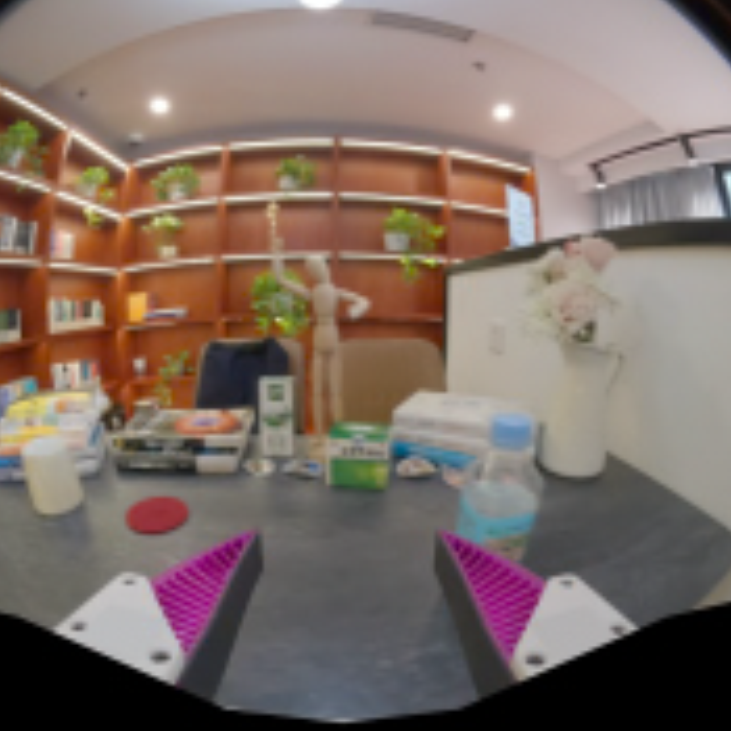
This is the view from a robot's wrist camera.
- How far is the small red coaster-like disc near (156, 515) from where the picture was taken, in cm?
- Around 36.3 centimetres.
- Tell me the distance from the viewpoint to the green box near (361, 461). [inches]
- Around 18.6 inches.
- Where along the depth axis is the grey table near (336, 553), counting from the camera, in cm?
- Around 33.6 centimetres.
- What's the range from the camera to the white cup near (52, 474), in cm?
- Around 31.4 centimetres.
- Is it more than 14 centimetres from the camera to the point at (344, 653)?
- Yes.
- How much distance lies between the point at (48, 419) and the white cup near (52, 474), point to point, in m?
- Around 0.203 metres.
